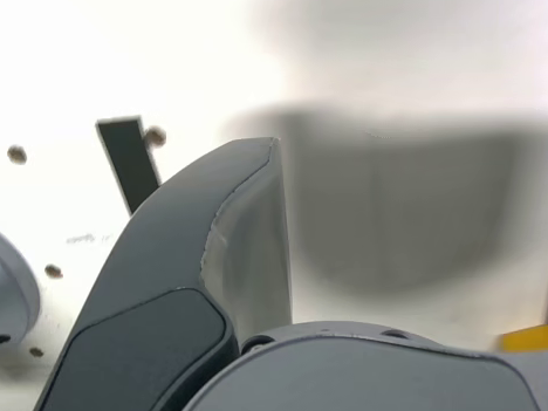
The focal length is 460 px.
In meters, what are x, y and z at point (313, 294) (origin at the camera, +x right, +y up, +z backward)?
(0.019, -0.044, -0.227)

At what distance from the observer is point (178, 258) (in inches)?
3.21

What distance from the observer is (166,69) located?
171 millimetres

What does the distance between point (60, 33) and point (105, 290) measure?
12.9 centimetres

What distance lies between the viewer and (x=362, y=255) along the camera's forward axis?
212mm

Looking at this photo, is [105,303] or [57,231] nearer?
[105,303]

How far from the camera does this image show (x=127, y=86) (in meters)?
0.176

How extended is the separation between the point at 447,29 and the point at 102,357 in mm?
147

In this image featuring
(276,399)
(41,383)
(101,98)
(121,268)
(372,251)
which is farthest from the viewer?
(41,383)

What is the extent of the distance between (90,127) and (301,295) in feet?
0.409

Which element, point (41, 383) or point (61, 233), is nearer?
point (61, 233)

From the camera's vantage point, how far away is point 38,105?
183mm

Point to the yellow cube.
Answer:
(542, 337)

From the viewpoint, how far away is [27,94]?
0.181 meters

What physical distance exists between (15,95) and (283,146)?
110 millimetres

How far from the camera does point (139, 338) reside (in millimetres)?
69

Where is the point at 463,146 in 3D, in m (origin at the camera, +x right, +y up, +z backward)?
(0.075, 0.023, -0.178)

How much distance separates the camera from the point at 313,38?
16.0 centimetres
